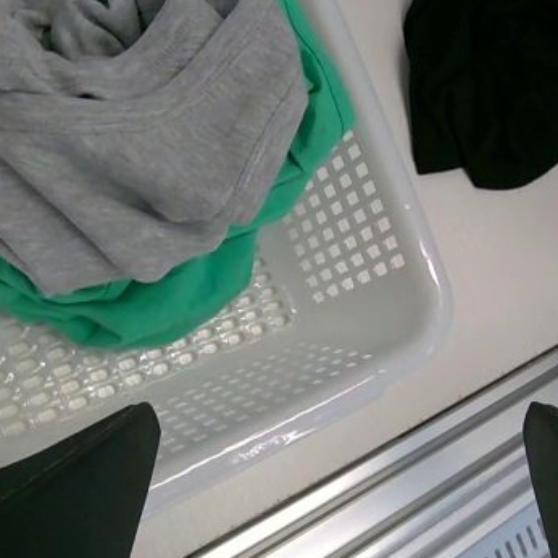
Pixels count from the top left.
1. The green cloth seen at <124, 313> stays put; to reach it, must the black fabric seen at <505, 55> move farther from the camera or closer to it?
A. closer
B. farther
A
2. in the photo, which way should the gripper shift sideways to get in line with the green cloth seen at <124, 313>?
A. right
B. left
B
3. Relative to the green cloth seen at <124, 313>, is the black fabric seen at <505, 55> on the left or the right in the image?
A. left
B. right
B
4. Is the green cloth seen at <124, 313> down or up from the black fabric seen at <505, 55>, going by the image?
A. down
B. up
A
